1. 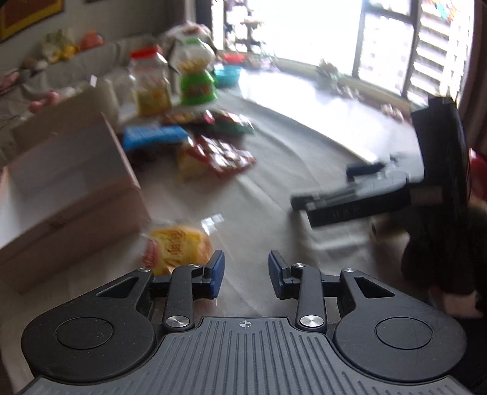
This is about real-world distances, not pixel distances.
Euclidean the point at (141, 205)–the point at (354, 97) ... 272 cm
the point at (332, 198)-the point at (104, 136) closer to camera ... the point at (332, 198)
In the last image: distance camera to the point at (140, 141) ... 27 cm
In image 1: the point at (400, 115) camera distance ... 186 cm
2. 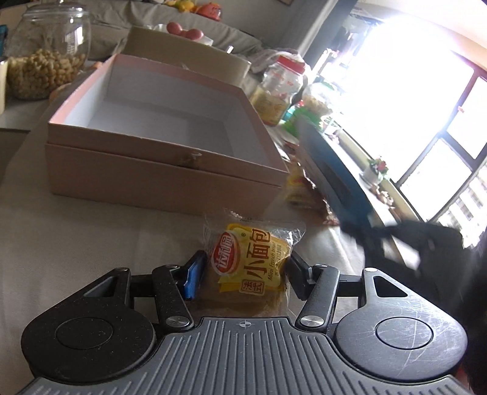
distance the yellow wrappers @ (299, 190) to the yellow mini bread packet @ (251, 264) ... 19 cm
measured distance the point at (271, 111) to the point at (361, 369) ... 46 cm
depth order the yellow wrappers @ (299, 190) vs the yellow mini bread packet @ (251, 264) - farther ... the yellow wrappers
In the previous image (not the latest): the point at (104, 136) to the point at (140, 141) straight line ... 5 cm
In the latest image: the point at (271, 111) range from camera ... 44 cm
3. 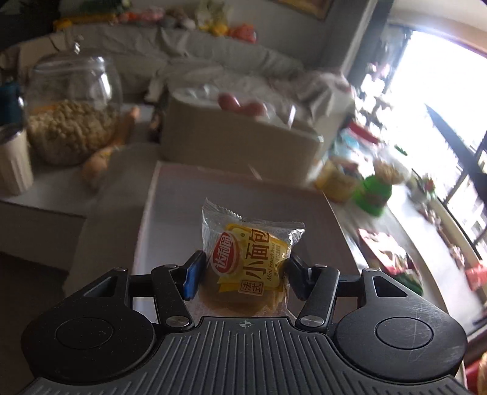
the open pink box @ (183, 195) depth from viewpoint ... 24 cm
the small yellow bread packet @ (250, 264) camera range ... 12 cm
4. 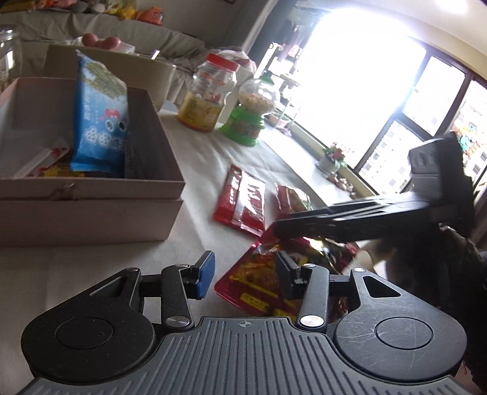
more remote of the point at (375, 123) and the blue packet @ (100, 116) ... the point at (375, 123)
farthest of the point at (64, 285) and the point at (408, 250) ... the point at (408, 250)
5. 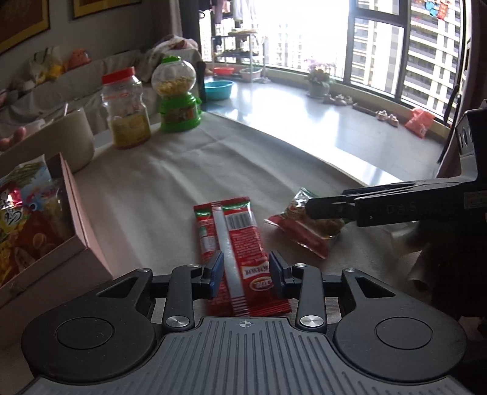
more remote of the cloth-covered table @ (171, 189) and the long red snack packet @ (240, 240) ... the cloth-covered table
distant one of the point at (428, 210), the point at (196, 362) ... the point at (428, 210)
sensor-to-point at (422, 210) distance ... 11 cm
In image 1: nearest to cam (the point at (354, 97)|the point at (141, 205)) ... the point at (141, 205)
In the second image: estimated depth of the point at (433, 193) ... 206 cm
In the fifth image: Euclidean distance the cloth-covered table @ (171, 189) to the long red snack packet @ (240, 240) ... 14 cm
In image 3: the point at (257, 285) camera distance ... 12 cm
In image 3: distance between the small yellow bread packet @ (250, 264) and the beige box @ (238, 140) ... 20 cm
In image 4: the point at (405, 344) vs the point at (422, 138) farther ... the point at (422, 138)
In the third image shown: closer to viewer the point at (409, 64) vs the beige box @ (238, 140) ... the beige box @ (238, 140)
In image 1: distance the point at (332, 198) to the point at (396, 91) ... 283 cm
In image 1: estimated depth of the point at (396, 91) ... 202 cm
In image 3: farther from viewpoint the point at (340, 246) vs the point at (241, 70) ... the point at (241, 70)
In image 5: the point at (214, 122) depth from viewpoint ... 44 cm
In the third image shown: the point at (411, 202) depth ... 210 cm
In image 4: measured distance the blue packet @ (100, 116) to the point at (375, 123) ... 302 cm
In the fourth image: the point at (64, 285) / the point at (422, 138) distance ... 300 cm
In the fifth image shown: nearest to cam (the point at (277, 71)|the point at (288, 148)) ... the point at (288, 148)
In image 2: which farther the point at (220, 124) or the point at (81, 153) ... the point at (220, 124)
